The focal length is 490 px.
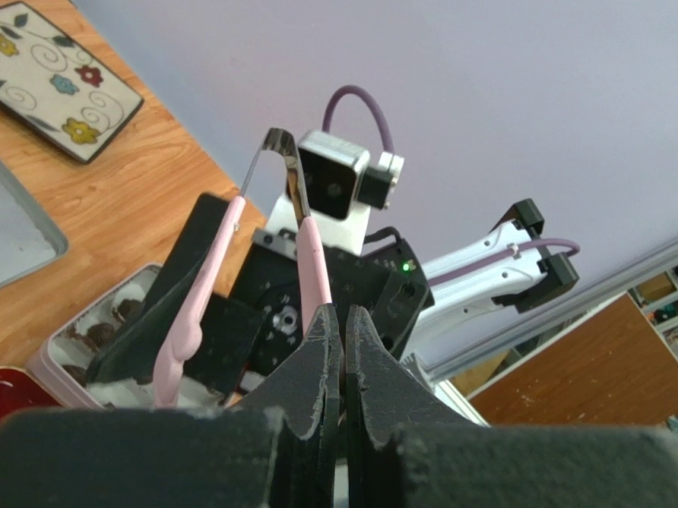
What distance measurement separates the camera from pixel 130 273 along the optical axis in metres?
0.626

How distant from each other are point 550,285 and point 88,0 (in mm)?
873

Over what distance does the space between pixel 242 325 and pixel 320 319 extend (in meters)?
0.159

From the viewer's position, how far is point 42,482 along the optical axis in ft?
0.100

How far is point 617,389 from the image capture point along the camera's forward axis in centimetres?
239.5

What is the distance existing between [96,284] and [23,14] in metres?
0.434

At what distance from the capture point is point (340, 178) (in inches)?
10.99

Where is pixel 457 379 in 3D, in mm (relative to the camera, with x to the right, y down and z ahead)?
(653, 691, 2710)

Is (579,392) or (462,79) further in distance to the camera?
(579,392)

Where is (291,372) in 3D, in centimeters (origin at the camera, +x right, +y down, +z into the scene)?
(-0.9, 2.2, 9.1)

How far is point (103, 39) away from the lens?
843 millimetres

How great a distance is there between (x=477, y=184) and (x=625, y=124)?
23.2 centimetres

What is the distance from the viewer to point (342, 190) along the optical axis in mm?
283

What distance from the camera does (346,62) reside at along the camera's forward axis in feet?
2.599

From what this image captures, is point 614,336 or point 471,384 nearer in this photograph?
point 614,336

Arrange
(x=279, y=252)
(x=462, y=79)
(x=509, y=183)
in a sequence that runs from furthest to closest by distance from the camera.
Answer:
(x=509, y=183), (x=462, y=79), (x=279, y=252)

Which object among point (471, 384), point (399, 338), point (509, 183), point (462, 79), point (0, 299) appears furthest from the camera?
point (471, 384)

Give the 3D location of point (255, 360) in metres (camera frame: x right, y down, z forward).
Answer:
(-0.048, 0.061, 0.282)

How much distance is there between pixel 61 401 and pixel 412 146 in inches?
24.19

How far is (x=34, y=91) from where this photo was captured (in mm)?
654

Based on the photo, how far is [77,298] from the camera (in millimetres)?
556

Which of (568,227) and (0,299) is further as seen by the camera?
(568,227)

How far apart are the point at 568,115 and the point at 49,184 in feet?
2.399
